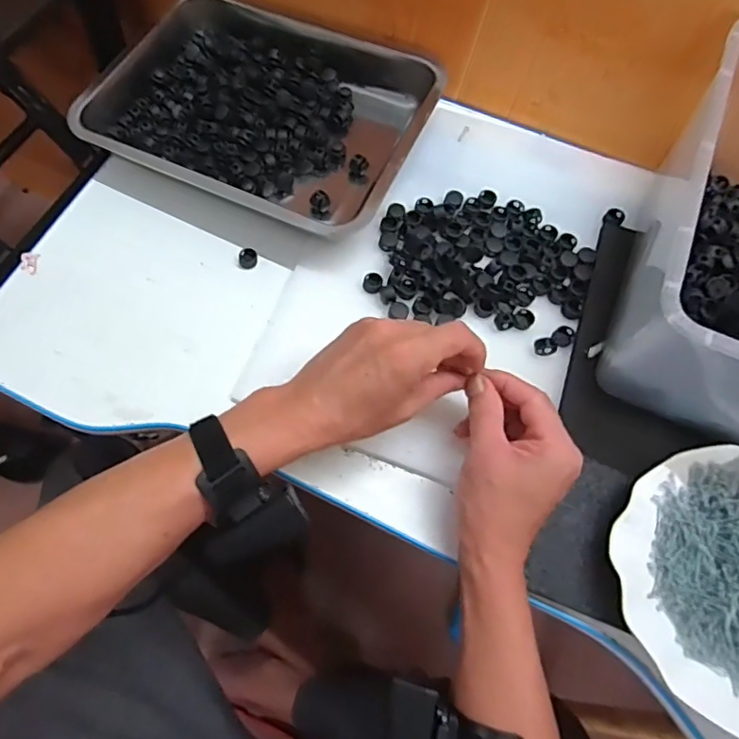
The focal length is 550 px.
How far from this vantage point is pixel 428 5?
540 millimetres

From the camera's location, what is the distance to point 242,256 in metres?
0.495

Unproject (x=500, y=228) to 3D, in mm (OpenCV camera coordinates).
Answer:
(118, -132, 531)

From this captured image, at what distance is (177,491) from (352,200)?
0.326 m

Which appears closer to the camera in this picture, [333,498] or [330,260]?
[333,498]

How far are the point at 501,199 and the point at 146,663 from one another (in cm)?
55.1

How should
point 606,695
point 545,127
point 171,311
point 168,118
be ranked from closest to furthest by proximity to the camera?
point 171,311 → point 168,118 → point 545,127 → point 606,695

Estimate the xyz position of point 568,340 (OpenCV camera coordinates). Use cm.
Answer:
(16.6, -2.7, 50.1)

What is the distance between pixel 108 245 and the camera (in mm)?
492

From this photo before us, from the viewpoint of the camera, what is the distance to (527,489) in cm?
37.7

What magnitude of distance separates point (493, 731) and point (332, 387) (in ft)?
0.753

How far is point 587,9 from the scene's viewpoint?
50.5 cm

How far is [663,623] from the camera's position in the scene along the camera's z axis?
405 mm

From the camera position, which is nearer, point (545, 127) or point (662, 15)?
point (662, 15)

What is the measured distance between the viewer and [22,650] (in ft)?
0.935

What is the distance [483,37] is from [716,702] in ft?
1.854

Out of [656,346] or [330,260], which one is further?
[330,260]

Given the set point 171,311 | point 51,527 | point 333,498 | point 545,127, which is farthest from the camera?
point 545,127

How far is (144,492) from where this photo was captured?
1.044 ft

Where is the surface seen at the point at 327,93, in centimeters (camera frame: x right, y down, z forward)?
(-4.7, -28.8, 56.4)

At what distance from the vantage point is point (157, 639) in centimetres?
51.8

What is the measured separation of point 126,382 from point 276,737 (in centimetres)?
58.3

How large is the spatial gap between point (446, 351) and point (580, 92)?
1.176ft
